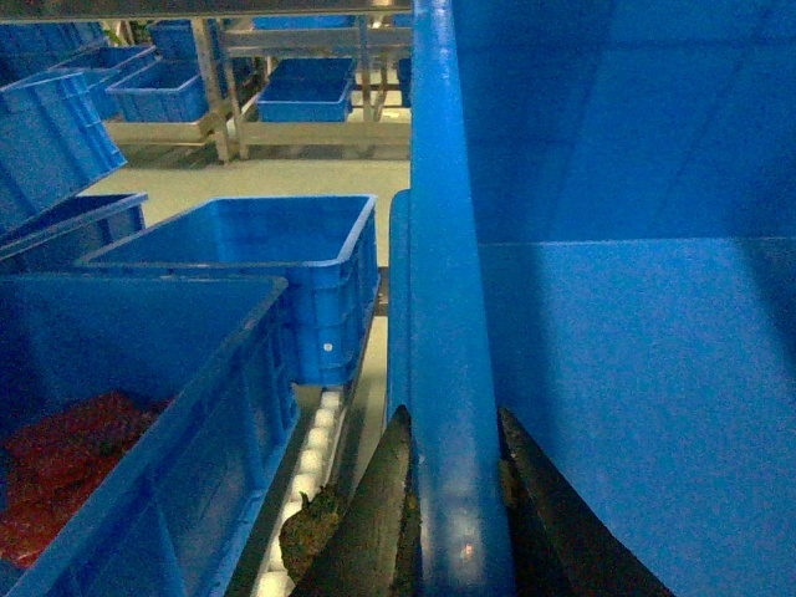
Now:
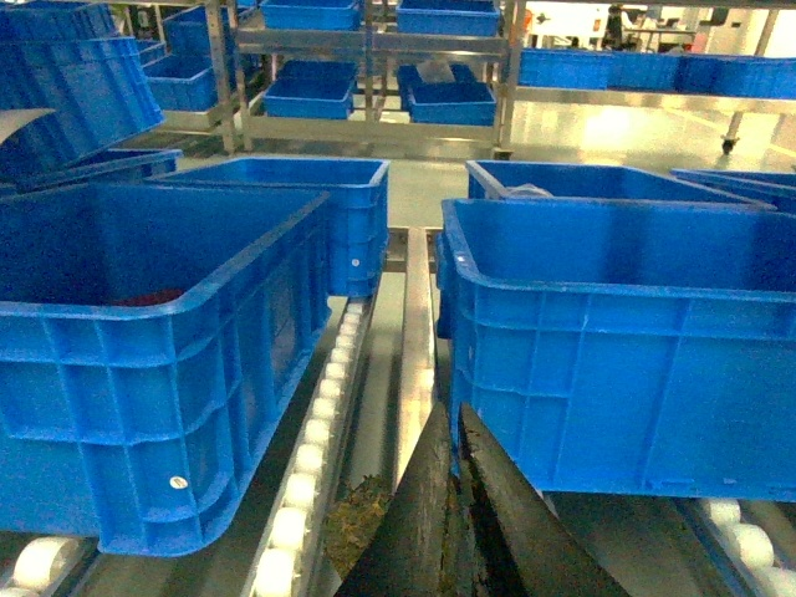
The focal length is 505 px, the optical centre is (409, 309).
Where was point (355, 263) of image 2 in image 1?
[327, 347]
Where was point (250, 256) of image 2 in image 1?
[113, 497]
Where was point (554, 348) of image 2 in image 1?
out of view
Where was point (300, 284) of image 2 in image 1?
[242, 422]
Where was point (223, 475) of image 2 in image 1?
out of view
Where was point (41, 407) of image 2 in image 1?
out of view
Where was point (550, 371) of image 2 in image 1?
out of view
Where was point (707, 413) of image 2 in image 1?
out of view
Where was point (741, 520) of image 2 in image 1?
out of view
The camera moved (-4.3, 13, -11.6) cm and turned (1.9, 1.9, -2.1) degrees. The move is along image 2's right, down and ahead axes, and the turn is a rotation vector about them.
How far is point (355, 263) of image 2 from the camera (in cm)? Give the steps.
In image 1: (327, 347)
Lens distortion: small
Without the rotation = (327, 347) rotated by (-1.9, -1.9, 2.1) degrees = (308, 361)
Parallax in y = 361 − 263 = 98 px
Pixels from centre = 361 − 309 = 52 px
Depth = (focal length × move down − pixels from centre × move ahead) ÷ parallax = (505 × 13 − 52 × (-11.6)) ÷ 98 = (6565 − (-603.2)) ÷ 98 = 7168.2 ÷ 98 = 73.1 cm
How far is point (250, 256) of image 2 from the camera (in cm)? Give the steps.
In image 1: (113, 497)
Lens distortion: small
Without the rotation = (113, 497) rotated by (-1.9, -1.9, 2.1) degrees = (79, 509)
Parallax in y = 509 − 256 = 253 px
Pixels from centre = 509 − 309 = 200 px
Depth = (focal length × move down − pixels from centre × move ahead) ÷ parallax = (505 × 13 − 200 × (-11.6)) ÷ 253 = (6565 − (-2320)) ÷ 253 = 8885 ÷ 253 = 35.1 cm
